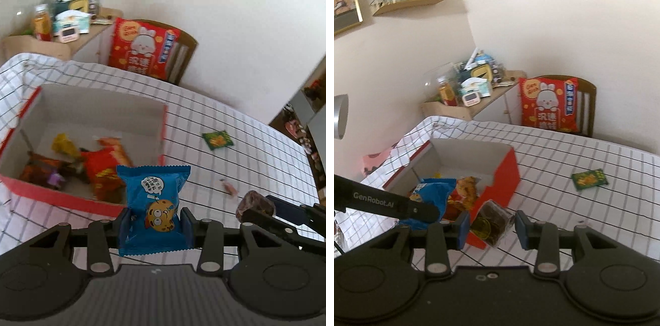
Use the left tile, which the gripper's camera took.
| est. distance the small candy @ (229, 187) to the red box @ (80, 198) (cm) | 32.4 |
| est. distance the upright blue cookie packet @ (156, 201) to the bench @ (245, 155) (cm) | 43.2 |
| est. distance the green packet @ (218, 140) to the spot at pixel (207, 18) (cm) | 81.7 |
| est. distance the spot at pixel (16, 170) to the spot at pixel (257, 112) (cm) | 147.9 |
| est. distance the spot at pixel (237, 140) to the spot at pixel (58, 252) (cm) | 53.7 |
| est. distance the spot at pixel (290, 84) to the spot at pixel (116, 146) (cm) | 130.8 |
